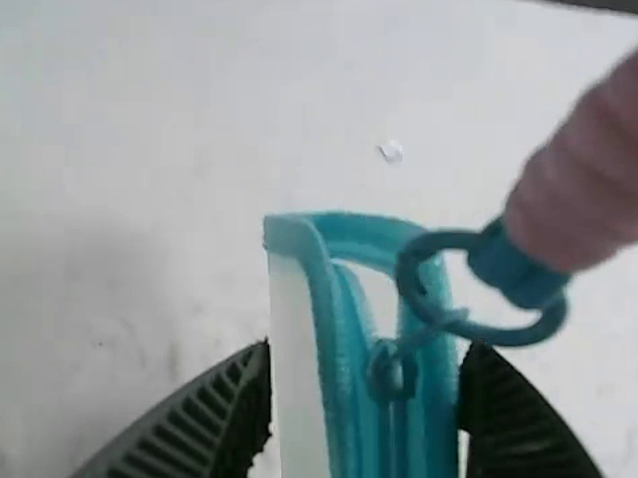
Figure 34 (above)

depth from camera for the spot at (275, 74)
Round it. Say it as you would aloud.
thirty-two centimetres
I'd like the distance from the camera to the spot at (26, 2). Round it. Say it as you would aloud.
twenty-nine centimetres
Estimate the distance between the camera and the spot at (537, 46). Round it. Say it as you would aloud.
thirty-seven centimetres
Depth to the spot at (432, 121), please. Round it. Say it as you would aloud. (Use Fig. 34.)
thirty-four centimetres
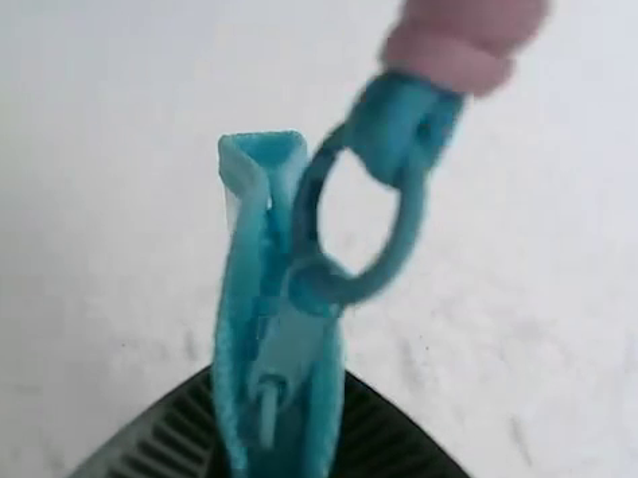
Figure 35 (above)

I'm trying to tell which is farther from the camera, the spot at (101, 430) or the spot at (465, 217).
the spot at (465, 217)
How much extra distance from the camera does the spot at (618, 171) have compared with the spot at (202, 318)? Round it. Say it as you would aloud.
six centimetres
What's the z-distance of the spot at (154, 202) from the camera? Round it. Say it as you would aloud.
thirty-one centimetres
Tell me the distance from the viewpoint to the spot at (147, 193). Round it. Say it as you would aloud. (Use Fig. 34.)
twenty-eight centimetres
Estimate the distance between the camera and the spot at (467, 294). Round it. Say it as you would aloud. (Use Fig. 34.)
thirty-two centimetres
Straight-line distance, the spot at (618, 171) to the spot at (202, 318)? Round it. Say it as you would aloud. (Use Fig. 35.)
twenty-five centimetres
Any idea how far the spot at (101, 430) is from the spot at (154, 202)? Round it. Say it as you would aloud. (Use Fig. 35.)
eleven centimetres
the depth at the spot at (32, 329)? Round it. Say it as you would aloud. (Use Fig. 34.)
twenty-six centimetres
